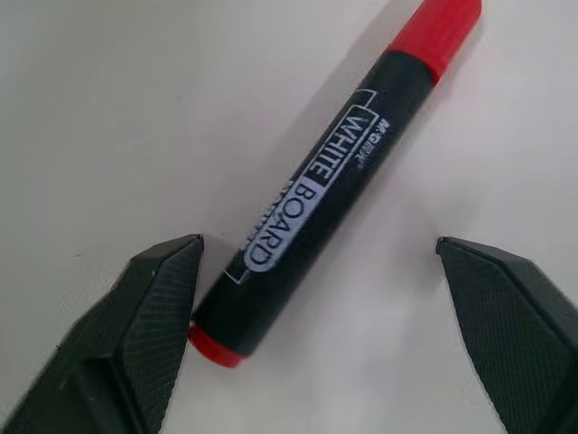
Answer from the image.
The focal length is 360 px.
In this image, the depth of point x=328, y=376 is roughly 100 millimeters.
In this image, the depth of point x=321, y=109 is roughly 112 millimeters.
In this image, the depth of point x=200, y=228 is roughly 106 millimeters.
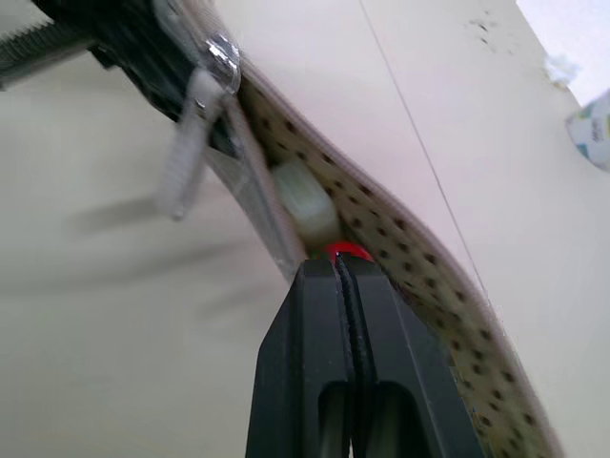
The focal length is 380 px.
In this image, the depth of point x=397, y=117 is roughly 373 millimeters.
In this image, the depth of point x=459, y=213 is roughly 353 millimeters.
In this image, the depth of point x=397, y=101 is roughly 384 millimeters.
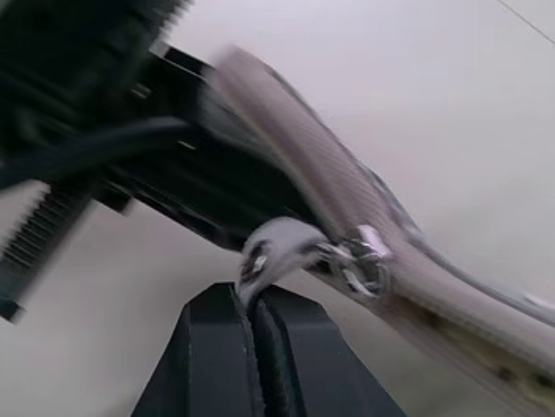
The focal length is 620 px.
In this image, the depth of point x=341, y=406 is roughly 67 millimeters.
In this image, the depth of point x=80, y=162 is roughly 119 millimeters.
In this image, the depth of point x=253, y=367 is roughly 72 millimeters.
